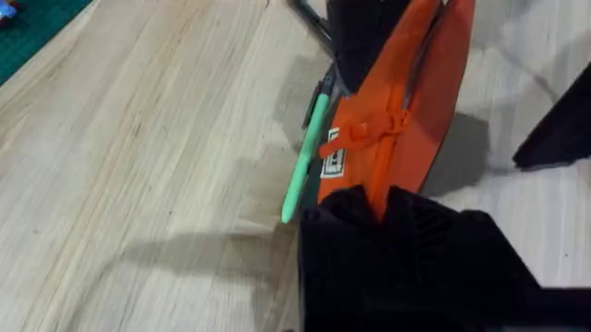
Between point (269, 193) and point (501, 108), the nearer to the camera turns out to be point (269, 193).
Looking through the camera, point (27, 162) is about 255 mm away.
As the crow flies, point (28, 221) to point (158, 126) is 114 mm.
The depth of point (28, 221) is 243 mm.
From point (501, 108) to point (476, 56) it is 56 mm.
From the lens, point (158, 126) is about 273 mm away.
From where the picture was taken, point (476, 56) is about 323 mm away.
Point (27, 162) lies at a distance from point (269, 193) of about 184 mm.
